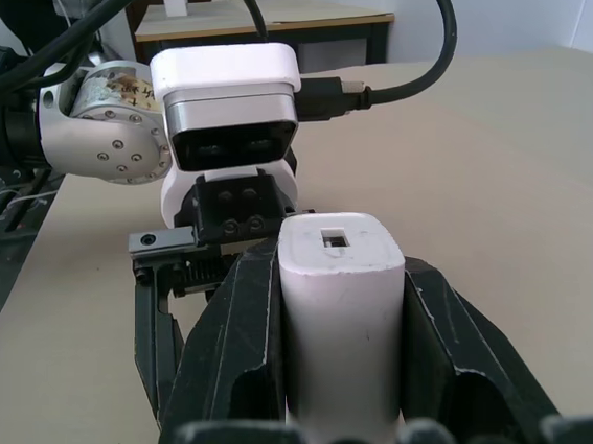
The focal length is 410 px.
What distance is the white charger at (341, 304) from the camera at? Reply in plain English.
Its depth is about 7 centimetres.
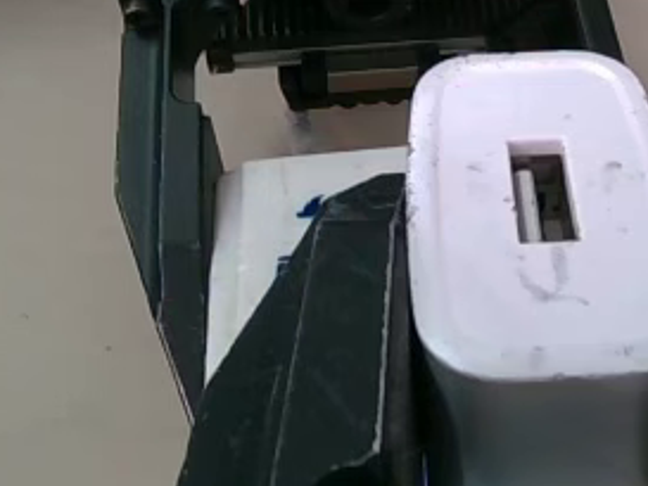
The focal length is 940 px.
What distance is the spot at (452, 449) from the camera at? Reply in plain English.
Its depth is about 8 centimetres.
